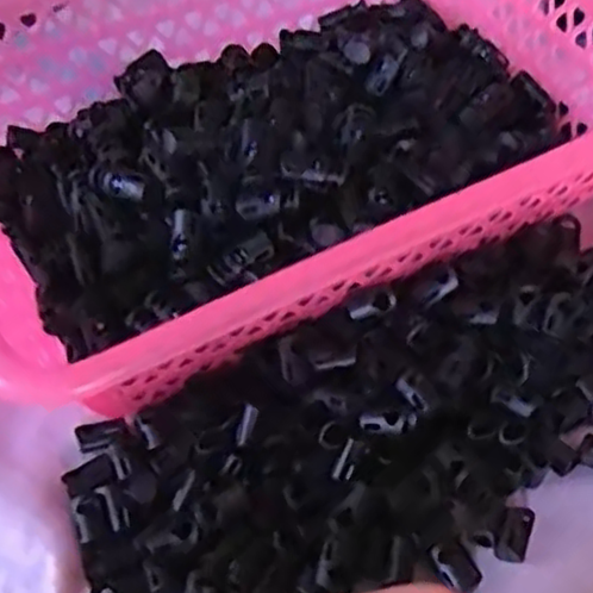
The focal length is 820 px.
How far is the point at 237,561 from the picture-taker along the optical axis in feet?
0.946

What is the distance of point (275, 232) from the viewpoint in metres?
0.334

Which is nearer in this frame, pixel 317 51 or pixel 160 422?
pixel 160 422

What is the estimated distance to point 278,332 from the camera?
1.095ft

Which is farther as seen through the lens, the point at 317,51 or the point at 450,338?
the point at 317,51

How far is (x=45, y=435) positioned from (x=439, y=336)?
16.1 cm

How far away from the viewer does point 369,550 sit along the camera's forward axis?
281 millimetres

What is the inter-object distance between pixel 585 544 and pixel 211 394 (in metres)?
0.157

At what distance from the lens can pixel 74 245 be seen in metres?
0.347

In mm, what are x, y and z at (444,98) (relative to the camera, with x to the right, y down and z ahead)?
(70, -92, 393)

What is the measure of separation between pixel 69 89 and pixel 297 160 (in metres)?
0.142

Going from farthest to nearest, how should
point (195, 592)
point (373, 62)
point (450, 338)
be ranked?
point (373, 62) > point (450, 338) > point (195, 592)

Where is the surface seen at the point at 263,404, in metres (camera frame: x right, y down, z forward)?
(-0.012, 0.043, 0.321)

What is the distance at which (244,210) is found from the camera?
333mm

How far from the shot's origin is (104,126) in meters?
0.384

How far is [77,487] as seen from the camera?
320 millimetres

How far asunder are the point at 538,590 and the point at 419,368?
0.094 metres

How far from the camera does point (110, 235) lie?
33.8cm

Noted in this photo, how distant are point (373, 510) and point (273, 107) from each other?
18.0 cm

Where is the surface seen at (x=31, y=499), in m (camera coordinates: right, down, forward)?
(-0.101, 0.079, 0.321)

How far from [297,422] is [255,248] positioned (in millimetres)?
71

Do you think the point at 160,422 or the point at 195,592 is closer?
the point at 195,592

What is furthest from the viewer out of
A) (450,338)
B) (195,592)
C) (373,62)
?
(373,62)
